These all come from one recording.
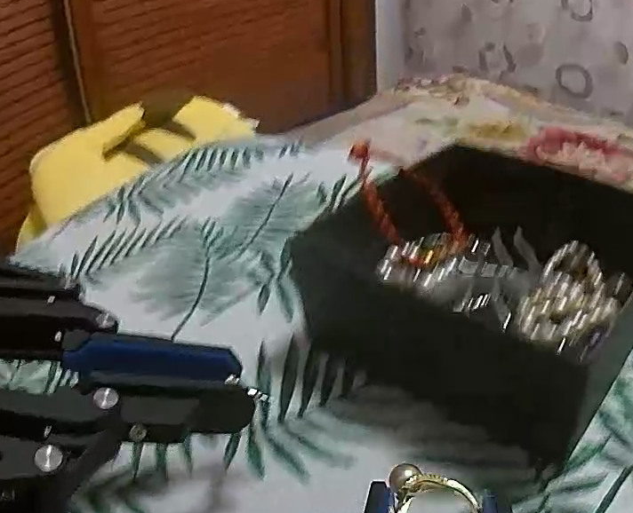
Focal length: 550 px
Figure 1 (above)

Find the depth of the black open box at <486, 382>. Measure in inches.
6.9
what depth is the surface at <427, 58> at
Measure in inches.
89.1
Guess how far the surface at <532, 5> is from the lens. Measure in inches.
73.0
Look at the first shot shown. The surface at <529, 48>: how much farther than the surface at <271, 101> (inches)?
26.5
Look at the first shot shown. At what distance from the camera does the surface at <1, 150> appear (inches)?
32.5
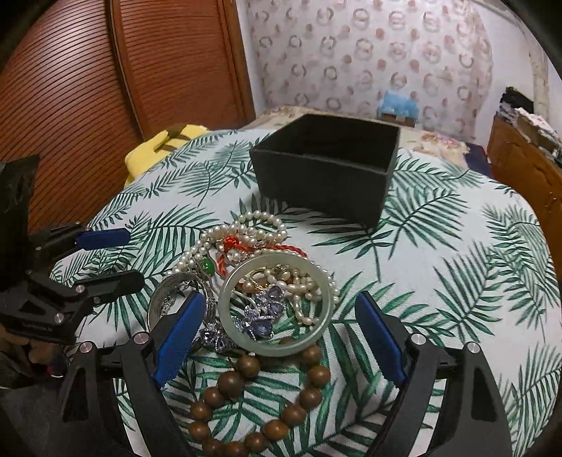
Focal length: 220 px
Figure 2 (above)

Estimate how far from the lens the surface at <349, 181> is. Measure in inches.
6.2
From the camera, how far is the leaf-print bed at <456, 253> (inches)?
5.7
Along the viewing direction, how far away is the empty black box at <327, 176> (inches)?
6.5
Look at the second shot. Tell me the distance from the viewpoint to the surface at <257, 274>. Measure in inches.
5.8
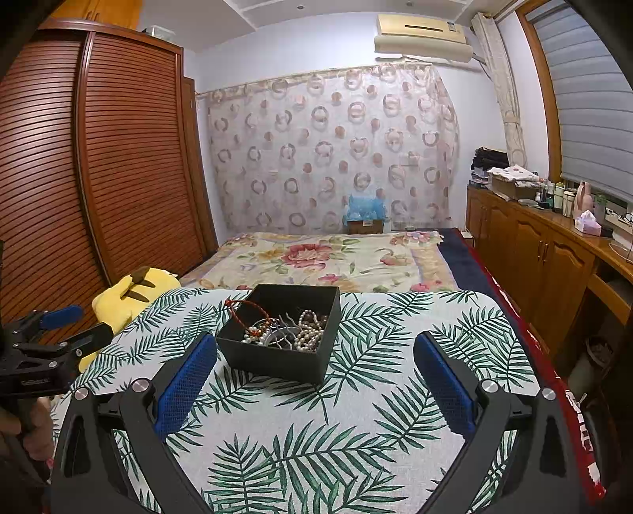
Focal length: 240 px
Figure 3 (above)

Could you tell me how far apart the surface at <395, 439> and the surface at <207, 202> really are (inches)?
94.4
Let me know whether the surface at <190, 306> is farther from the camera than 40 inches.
No
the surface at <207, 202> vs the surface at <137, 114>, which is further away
surface at <207, 202>
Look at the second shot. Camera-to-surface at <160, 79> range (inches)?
26.1
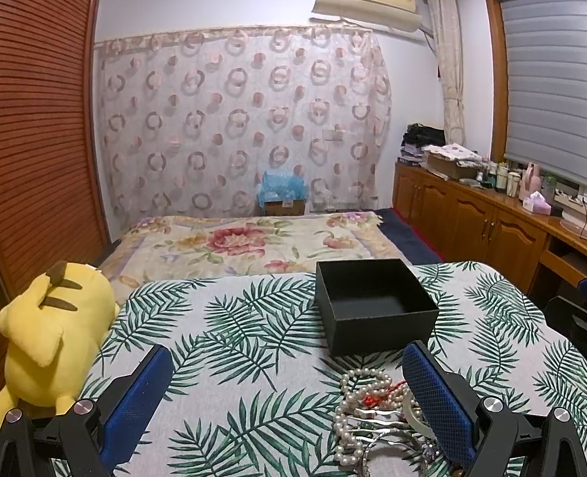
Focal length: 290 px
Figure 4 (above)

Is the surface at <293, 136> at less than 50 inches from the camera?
No
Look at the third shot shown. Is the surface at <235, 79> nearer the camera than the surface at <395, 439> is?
No
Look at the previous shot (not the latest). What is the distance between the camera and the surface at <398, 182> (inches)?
76.8
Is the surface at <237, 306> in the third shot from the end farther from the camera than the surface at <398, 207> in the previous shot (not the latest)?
No
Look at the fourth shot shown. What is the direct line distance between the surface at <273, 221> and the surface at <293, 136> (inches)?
37.1
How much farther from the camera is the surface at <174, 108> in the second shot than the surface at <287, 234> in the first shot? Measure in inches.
18.3
